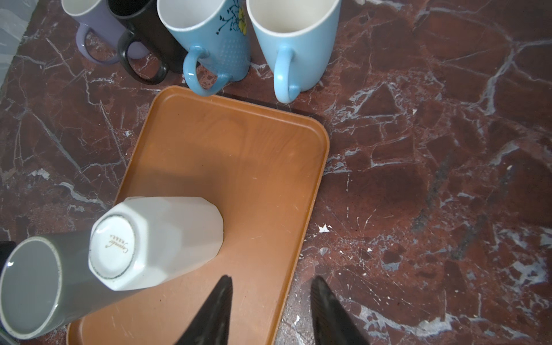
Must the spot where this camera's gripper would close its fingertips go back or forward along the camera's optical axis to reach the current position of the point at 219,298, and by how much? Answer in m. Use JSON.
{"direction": "back", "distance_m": 0.018}

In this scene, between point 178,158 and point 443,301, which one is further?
point 178,158

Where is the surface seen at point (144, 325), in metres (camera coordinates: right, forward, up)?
(-0.164, 0.256, -0.187)

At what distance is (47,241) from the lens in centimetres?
16.6

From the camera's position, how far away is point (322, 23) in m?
0.16

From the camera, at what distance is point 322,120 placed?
24.9 centimetres

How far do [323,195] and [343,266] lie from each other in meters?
0.08

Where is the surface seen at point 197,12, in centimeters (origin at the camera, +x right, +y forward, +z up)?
(-8.4, 22.7, 17.7)

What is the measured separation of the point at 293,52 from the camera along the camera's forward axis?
17.3cm

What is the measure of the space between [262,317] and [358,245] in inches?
5.32

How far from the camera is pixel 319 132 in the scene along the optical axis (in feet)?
0.79

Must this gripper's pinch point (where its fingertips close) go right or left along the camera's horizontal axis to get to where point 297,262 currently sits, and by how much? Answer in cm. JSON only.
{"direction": "right", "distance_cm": 3.3}

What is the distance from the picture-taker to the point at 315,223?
231mm

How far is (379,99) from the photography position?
0.24 m

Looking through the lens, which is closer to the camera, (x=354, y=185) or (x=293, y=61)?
(x=293, y=61)

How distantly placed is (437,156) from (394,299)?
0.15m

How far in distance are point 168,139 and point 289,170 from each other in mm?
190

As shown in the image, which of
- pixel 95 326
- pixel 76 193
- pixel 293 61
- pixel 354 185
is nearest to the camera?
pixel 293 61

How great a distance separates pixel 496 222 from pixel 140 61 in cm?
52.3

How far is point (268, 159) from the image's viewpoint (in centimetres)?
25.3

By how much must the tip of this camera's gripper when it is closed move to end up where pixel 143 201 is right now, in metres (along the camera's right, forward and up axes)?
(-0.107, 0.074, 0.028)

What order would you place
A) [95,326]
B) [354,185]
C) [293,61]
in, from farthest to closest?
[95,326] → [354,185] → [293,61]

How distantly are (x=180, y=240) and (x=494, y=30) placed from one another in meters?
0.40

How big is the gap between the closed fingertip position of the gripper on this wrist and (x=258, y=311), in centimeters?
16.7

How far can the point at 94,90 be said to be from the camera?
0.35 metres

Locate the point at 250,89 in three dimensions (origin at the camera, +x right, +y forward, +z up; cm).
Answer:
(-2.6, 27.9, 11.3)
